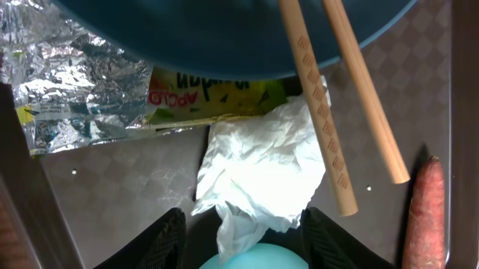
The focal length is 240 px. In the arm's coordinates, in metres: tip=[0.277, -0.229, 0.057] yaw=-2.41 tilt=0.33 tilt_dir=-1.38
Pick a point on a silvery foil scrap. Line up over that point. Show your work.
Silvery foil scrap: at (78, 81)
Spot straight below the gripper: (225, 178)
Offset right in the image: about -0.072 m
Offset up in the image: about 0.054 m
Image right, in the arm's axes = (cos(yaw), sin(yaw)) = (cos(-2.41), sin(-2.41)) = (-0.744, -0.668)
Image up, in the arm's axes = (-sin(yaw), cos(yaw)) = (0.668, -0.744)
Move = offset right * image right + offset up * image up = -0.072 * (-0.744, -0.668) + 0.054 * (0.668, -0.744) = (0.090, 0.008) m
Goal = tip + move = (0.277, -0.229) + (0.090, 0.008) = (0.367, -0.221) m
Length of the move = sqrt(0.090^2 + 0.008^2) = 0.090 m
Lined up to begin with (within 0.02 m)? 0.090 >= 0.02, so no
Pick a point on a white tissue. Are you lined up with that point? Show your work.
White tissue: at (262, 172)
Spot straight below the gripper: (225, 178)
Offset right in the image: about 0.020 m
Offset up in the image: about 0.005 m
Image right, in the arm's axes = (cos(yaw), sin(yaw)) = (cos(-2.41), sin(-2.41)) = (-0.744, -0.668)
Image up, in the arm's axes = (-sin(yaw), cos(yaw)) = (0.668, -0.744)
Move = offset right * image right + offset up * image up = 0.020 * (-0.744, -0.668) + 0.005 * (0.668, -0.744) = (-0.012, -0.017) m
Goal = tip + move = (0.277, -0.229) + (-0.012, -0.017) = (0.265, -0.246) m
Length of the move = sqrt((-0.012)^2 + (-0.017)^2) = 0.021 m
Lined up (within 0.02 m)? 0.021 >= 0.02, so no
